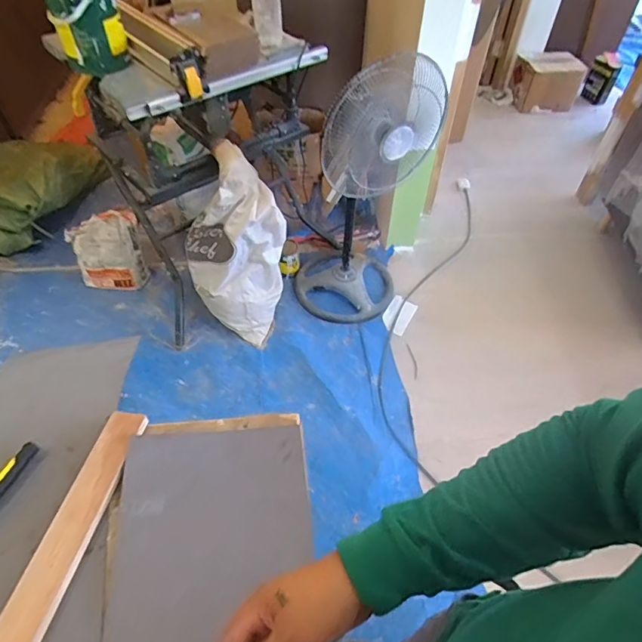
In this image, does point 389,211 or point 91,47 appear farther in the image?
point 389,211

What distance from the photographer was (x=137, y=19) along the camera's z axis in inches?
52.66

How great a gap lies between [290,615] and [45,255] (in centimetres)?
227.0

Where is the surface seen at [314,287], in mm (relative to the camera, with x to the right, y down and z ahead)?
(-27, -142, 1966)

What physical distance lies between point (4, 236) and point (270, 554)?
212.6cm

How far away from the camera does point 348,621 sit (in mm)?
361

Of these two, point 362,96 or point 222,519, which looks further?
point 362,96

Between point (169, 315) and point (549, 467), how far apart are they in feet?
5.62

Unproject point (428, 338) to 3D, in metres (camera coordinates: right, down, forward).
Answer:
(0.479, 0.079, 2.070)

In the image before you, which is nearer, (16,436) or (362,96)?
(16,436)

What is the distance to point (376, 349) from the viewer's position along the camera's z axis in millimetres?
1811

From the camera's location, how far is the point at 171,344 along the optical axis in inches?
70.80

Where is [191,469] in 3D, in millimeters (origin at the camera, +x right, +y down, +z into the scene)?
(-184, 211, 662)

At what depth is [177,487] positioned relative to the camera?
65.2cm

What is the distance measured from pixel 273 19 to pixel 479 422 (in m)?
1.52

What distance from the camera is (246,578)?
635 millimetres

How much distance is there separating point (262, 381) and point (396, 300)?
719mm

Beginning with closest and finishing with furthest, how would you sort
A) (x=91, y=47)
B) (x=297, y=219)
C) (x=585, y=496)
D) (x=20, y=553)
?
(x=585, y=496) < (x=20, y=553) < (x=91, y=47) < (x=297, y=219)

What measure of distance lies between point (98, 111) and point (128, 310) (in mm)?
757

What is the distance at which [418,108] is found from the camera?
139.3 centimetres

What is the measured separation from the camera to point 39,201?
212.9 centimetres

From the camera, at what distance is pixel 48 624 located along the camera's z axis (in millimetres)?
543

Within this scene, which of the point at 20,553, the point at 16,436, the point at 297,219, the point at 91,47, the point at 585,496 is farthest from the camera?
the point at 297,219
